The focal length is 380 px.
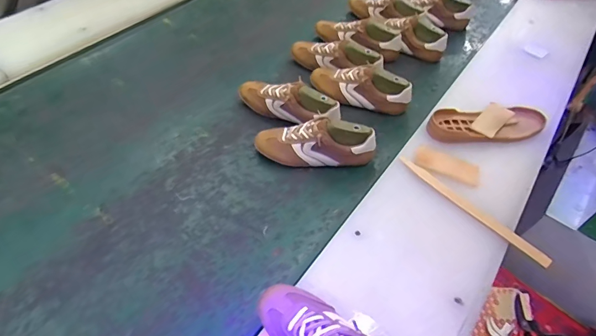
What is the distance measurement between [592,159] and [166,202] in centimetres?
99.9

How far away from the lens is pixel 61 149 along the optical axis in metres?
0.812

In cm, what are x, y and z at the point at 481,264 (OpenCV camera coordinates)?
(30.1, 15.9, 62.6)

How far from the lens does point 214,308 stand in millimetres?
607

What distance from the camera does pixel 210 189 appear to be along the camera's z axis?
0.772 m

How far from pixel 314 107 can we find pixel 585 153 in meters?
0.699

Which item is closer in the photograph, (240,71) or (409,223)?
(409,223)

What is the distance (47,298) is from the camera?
61.1 centimetres

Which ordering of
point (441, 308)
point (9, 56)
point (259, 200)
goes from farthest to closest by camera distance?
point (9, 56) > point (259, 200) > point (441, 308)

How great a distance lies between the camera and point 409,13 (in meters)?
1.174

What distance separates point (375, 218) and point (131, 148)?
0.534 metres

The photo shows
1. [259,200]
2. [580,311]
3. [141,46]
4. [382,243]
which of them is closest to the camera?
[382,243]

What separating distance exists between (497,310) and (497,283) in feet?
0.312

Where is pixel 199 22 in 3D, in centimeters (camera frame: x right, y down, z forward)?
(-30.9, -45.6, 119.7)

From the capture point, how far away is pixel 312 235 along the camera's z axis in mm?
704

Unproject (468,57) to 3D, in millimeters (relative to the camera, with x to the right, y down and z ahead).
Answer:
(499, -323, 1115)

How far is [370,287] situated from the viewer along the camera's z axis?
1.920ft

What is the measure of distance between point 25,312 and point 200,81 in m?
0.681

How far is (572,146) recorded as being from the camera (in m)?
1.050

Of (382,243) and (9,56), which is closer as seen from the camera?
(382,243)

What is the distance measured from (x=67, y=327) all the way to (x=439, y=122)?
78.6 centimetres

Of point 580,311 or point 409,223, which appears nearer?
point 409,223

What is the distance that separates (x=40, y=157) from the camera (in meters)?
0.795
